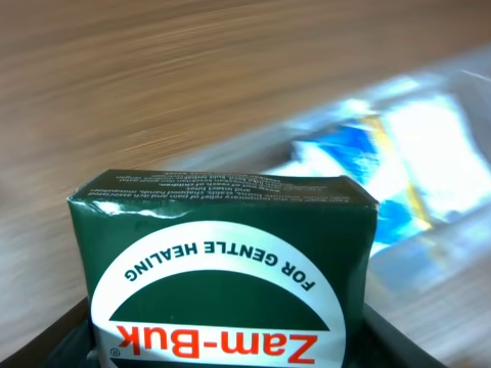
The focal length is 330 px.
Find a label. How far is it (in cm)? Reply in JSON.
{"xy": [199, 245], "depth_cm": 6.5}
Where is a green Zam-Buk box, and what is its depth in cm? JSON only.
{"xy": [225, 255], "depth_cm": 6.5}
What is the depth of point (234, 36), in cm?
33.0
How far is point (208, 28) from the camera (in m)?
0.327
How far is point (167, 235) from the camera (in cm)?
6.5
